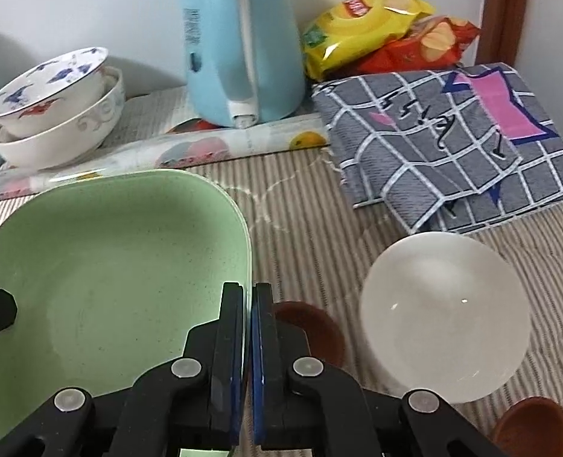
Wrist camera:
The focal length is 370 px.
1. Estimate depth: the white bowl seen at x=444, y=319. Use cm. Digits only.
25.7
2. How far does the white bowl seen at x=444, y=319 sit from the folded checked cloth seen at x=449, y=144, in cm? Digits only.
17.7
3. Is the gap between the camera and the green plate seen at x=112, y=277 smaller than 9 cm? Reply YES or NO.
NO
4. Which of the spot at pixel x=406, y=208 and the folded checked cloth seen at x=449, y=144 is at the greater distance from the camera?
folded checked cloth seen at x=449, y=144
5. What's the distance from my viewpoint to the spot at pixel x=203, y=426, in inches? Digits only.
2.6
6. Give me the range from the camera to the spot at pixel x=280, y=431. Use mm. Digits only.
67
